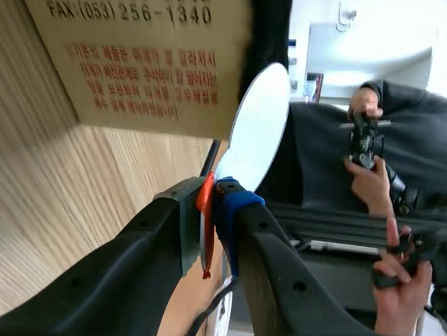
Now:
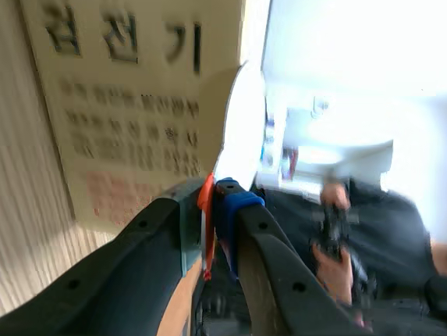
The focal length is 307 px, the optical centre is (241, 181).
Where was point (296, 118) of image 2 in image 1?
[319, 34]
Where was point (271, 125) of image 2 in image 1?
[293, 45]
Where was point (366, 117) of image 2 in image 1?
[400, 23]
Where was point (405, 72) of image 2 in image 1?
out of view
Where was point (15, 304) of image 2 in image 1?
[25, 207]
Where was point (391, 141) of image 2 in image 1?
[429, 49]
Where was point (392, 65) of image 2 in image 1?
out of view
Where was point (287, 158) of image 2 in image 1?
[312, 81]
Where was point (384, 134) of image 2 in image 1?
[422, 41]
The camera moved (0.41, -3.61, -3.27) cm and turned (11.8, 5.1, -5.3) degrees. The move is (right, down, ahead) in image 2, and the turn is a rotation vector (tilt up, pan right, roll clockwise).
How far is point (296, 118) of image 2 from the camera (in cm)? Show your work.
In image 1: (319, 34)
Lens distortion: small
With the camera's turn undone = (319, 34) rotated by (-11.8, -5.1, 5.3) degrees = (295, 113)
Shift in y = 113 − 118 = -5 px, too small to triangulate
Depth ≈ 264.2 cm
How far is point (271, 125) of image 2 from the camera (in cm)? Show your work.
In image 1: (293, 45)
Lens distortion: small
With the camera's turn undone = (293, 45) rotated by (-11.8, -5.1, 5.3) degrees = (271, 120)
Shift in y = 120 − 125 = -5 px, too small to triangulate
Depth ≈ 259.3 cm
